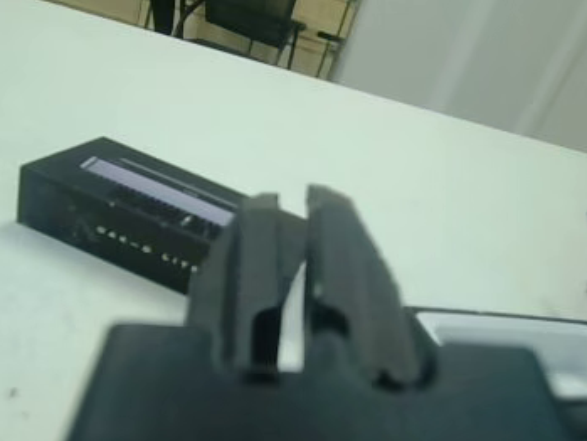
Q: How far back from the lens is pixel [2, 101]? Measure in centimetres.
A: 29.1cm.
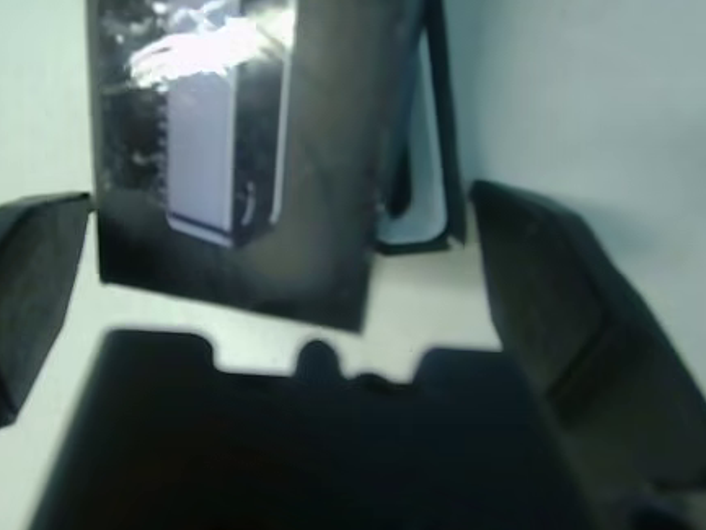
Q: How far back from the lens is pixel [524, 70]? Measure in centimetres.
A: 10.2cm.
